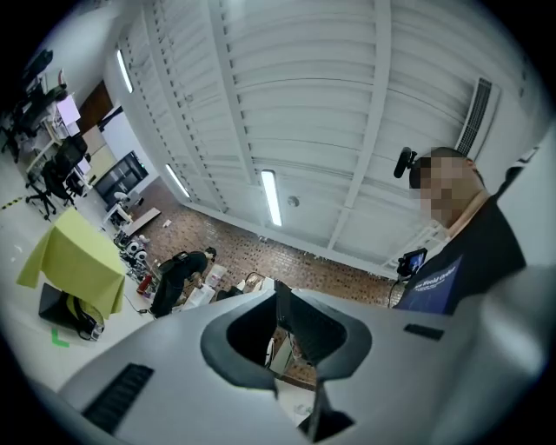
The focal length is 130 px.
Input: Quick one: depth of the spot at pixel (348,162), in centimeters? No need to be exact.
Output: 151
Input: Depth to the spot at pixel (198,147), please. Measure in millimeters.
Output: 2369
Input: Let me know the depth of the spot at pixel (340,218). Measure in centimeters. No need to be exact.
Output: 207
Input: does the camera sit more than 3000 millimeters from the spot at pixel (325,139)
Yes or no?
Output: no
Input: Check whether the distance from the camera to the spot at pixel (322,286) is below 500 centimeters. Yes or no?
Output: yes
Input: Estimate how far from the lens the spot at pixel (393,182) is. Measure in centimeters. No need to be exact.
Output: 138
